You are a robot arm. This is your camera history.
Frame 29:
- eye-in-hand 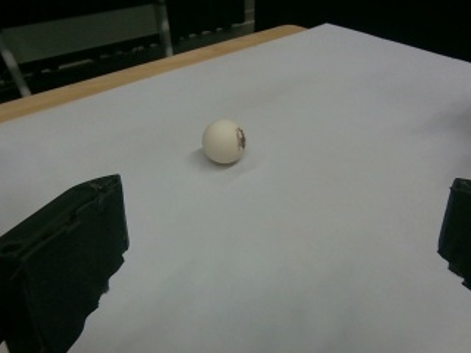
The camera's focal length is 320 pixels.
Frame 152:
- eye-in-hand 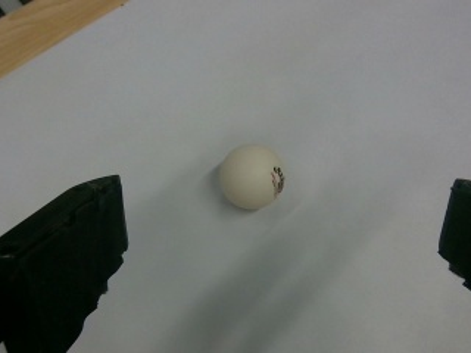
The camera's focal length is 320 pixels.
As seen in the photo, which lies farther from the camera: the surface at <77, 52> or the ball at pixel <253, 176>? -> surface at <77, 52>
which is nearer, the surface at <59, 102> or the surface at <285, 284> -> surface at <285, 284>
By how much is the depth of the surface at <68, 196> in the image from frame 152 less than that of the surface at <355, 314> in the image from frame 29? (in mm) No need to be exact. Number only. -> 110
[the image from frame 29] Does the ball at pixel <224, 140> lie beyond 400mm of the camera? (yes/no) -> no
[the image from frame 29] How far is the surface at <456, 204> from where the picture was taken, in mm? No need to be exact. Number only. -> 74
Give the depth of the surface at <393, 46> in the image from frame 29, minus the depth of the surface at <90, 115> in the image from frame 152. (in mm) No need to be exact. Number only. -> 296
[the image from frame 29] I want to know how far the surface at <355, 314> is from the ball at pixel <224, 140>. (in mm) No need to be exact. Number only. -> 165
